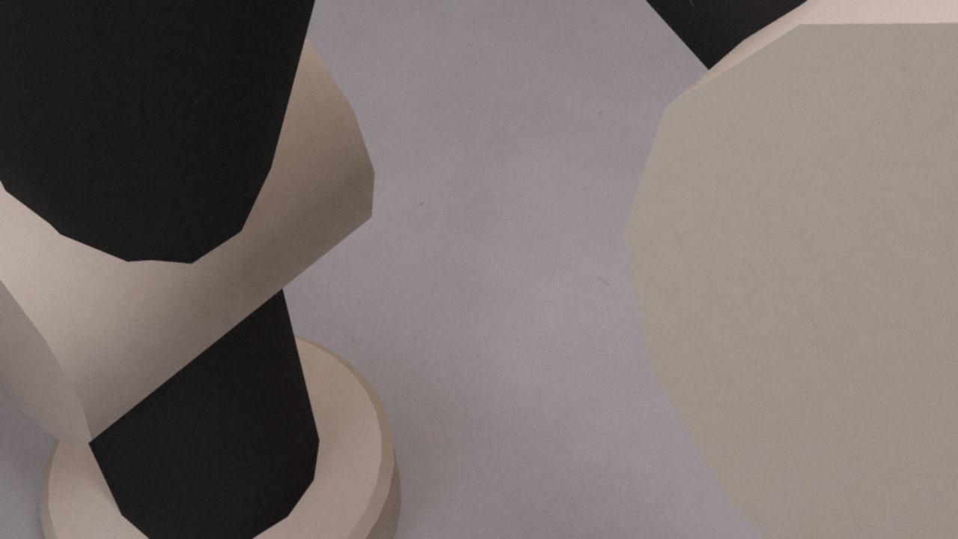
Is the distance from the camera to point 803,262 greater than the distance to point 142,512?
no
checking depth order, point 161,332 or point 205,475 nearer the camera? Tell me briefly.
That would be point 161,332.
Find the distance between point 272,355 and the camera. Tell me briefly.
Around 41.7 cm.
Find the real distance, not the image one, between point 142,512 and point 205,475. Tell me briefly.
Roughly 3.5 cm.
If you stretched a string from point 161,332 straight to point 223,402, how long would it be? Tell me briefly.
Roughly 6.3 cm in a straight line.
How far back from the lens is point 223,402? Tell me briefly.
Maybe 40.7 cm.
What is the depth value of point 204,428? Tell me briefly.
Roughly 41.0 cm from the viewpoint.
